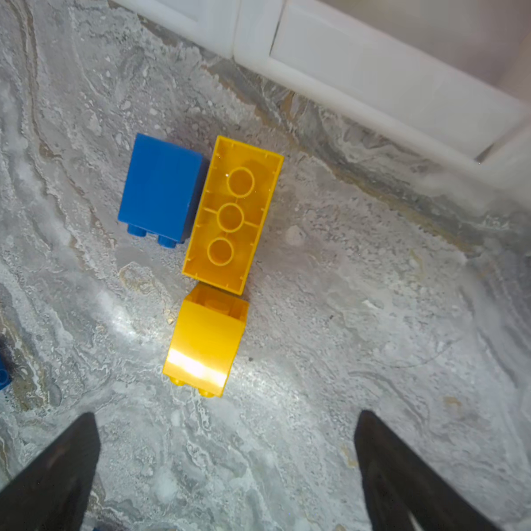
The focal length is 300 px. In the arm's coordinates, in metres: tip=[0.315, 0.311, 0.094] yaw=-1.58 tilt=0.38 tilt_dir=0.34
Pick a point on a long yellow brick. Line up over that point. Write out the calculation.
Long yellow brick: at (231, 216)
Spot straight below the gripper: (237, 362)
Offset right in the image ≈ -0.005 m
Offset up in the image ≈ 0.064 m
Image right, in the arm's axes = (cos(yaw), sin(yaw)) = (cos(-1.58), sin(-1.58)) = (-0.009, -1.000)
Image up, in the arm's axes = (-sin(yaw), cos(yaw)) = (1.000, -0.009)
Move = offset right × image right + offset up × image up = -0.005 × (-0.009, -1.000) + 0.064 × (1.000, -0.009) = (0.064, 0.004) m
Goal = tip + move = (0.315, 0.311) + (0.064, 0.004) = (0.379, 0.315) m
Distance to move = √(0.064² + 0.004²) = 0.064 m
Lined up to begin with (within 0.02 m)? 0.064 ≥ 0.02, so no
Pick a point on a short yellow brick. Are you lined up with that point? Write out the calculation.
Short yellow brick: at (204, 340)
Spot straight below the gripper: (237, 362)
Offset right in the image ≈ -0.016 m
Offset up in the image ≈ 0.009 m
Image right, in the arm's axes = (cos(yaw), sin(yaw)) = (cos(-1.58), sin(-1.58)) = (-0.009, -1.000)
Image up, in the arm's axes = (-sin(yaw), cos(yaw)) = (1.000, -0.009)
Move = offset right × image right + offset up × image up = -0.016 × (-0.009, -1.000) + 0.009 × (1.000, -0.009) = (0.009, 0.016) m
Goal = tip + move = (0.315, 0.311) + (0.009, 0.016) = (0.324, 0.327) m
Distance to move = √(0.009² + 0.016²) = 0.018 m
Lined up (within 0.02 m)? 0.018 < 0.02, so yes
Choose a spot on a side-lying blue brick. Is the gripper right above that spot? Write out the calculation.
Side-lying blue brick: at (159, 188)
Spot straight below the gripper: (237, 362)
Offset right in the image ≈ -0.037 m
Offset up in the image ≈ 0.076 m
Image right, in the arm's axes = (cos(yaw), sin(yaw)) = (cos(-1.58), sin(-1.58)) = (-0.009, -1.000)
Image up, in the arm's axes = (-sin(yaw), cos(yaw)) = (1.000, -0.009)
Move = offset right × image right + offset up × image up = -0.037 × (-0.009, -1.000) + 0.076 × (1.000, -0.009) = (0.076, 0.036) m
Goal = tip + move = (0.315, 0.311) + (0.076, 0.036) = (0.391, 0.347) m
Distance to move = √(0.076² + 0.036²) = 0.084 m
Lined up (within 0.02 m)? 0.084 ≥ 0.02, so no
